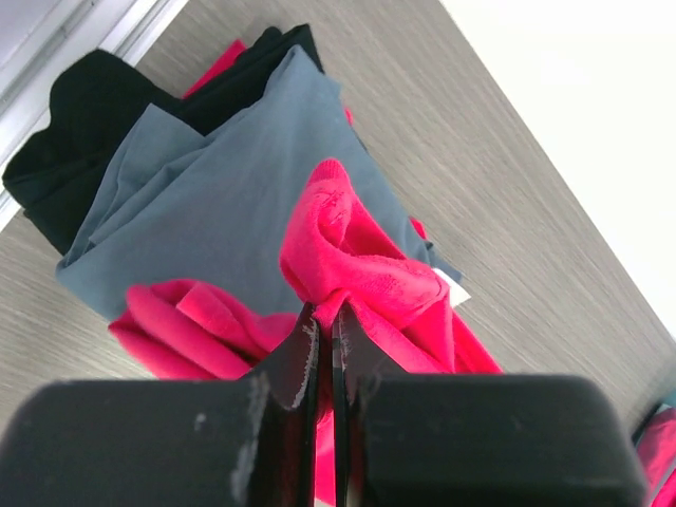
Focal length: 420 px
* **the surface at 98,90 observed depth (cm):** 28.0
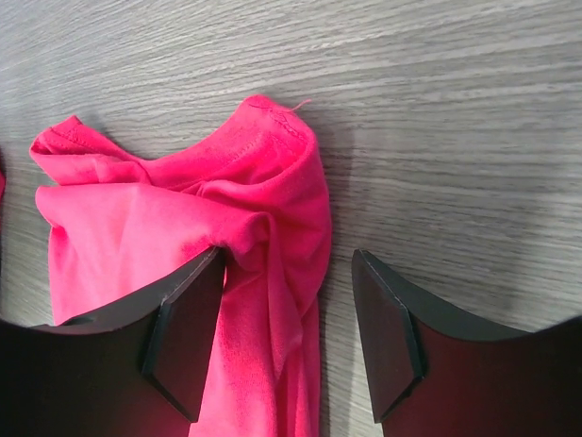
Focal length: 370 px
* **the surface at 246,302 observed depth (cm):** 14.4
